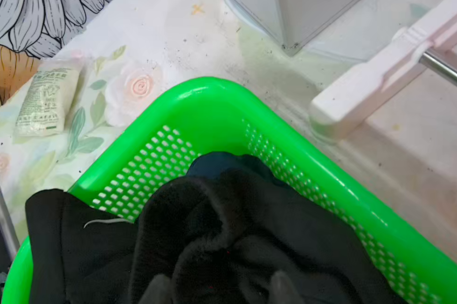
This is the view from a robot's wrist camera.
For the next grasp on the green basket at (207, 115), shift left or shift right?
left
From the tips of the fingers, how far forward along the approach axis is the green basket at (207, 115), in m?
0.197
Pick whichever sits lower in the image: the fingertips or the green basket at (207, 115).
the fingertips
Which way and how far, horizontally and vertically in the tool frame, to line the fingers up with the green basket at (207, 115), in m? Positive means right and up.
-0.014, -0.047
